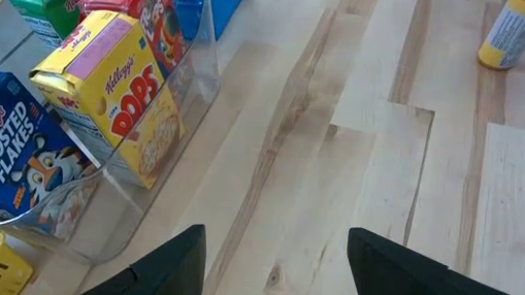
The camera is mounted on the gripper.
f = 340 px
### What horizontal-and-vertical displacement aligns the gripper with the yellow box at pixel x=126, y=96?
9.7 centimeters left, 3.1 centimeters up

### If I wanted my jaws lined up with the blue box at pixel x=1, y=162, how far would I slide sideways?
17.1 centimeters left

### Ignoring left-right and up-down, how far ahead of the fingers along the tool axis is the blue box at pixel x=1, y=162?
Roughly 11.0 centimeters

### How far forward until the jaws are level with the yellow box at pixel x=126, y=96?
Roughly 14.7 centimeters

